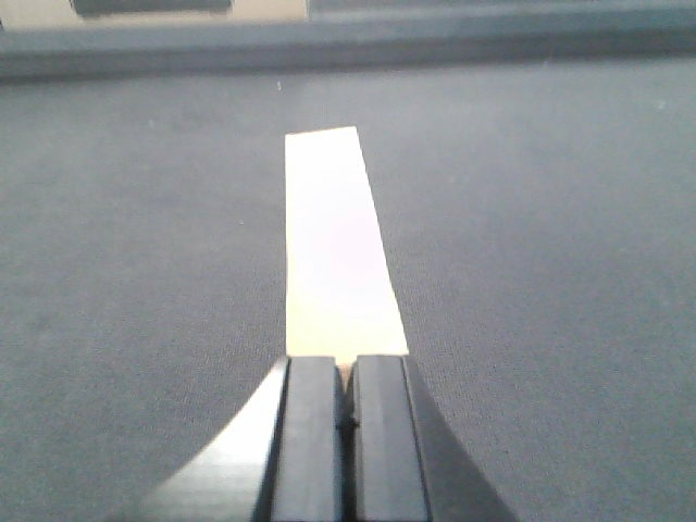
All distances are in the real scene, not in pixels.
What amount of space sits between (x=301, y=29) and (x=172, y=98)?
228 mm

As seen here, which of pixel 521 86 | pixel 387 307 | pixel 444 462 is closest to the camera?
pixel 444 462

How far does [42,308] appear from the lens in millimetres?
482

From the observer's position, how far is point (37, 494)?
0.348 metres

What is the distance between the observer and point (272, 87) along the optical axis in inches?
33.09

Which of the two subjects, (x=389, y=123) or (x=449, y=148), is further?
(x=389, y=123)

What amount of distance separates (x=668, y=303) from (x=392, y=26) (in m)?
0.587

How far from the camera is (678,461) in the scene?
0.347 metres

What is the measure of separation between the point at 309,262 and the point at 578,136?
0.633m

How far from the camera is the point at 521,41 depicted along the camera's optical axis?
871mm

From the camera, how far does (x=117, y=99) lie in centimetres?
82.8

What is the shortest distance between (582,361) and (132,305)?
14.79 inches

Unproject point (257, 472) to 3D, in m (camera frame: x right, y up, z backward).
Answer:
(-0.011, -0.033, -0.076)

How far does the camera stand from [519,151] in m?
0.663

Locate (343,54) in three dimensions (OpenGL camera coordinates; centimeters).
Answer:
(1.1, 29.5, -87.5)

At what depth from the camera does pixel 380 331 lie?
125 mm

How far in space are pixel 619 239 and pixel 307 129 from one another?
400 mm

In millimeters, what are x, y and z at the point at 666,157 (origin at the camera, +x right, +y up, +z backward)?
(387, 93, -637)

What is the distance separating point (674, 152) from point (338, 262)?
0.646 metres

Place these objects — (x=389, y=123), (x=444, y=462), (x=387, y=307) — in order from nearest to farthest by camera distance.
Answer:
1. (x=444, y=462)
2. (x=387, y=307)
3. (x=389, y=123)

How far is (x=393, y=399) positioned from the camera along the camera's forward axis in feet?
0.309

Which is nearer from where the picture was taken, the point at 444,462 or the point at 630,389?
the point at 444,462

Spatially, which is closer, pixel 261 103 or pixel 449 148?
pixel 449 148
